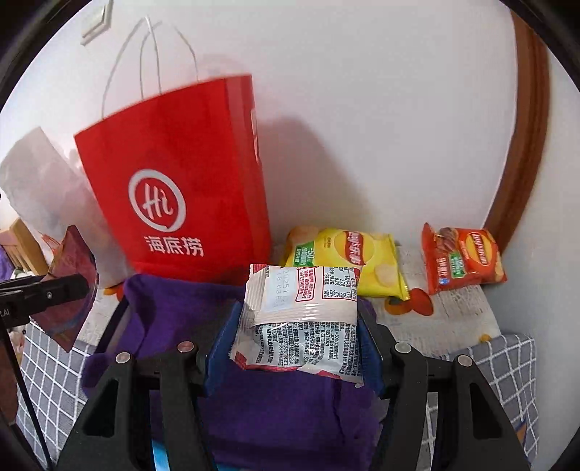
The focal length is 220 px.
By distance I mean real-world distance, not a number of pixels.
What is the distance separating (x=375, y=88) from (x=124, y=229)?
40.5 cm

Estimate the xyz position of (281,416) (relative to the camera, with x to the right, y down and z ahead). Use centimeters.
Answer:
(-1.4, 17.4, 17.9)

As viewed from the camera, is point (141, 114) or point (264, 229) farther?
point (264, 229)

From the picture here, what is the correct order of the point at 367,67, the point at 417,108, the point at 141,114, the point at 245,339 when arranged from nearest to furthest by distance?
1. the point at 245,339
2. the point at 141,114
3. the point at 367,67
4. the point at 417,108

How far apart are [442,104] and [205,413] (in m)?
0.520

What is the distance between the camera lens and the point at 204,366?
0.067 metres

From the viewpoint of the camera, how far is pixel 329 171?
32.7 centimetres

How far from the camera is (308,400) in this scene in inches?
7.55

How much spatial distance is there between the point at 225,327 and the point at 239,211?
0.146 meters

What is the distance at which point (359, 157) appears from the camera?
1.018 ft

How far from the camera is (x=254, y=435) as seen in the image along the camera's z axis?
162mm

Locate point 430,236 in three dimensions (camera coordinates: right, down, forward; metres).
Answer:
(0.231, -0.017, 0.331)

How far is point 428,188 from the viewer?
0.332 meters

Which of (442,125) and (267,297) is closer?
(267,297)

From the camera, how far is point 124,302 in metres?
0.256

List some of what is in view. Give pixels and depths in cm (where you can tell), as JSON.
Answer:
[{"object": "purple cloth", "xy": [283, 417], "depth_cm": 17.9}, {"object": "orange chip bag", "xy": [460, 257], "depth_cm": 29.6}, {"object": "yellow chip bag", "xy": [348, 257], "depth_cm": 30.3}, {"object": "red paper bag", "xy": [181, 188], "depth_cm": 20.3}, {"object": "grey checked cloth", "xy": [508, 380]}]

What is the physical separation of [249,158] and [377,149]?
19.9cm

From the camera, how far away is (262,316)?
0.340 feet
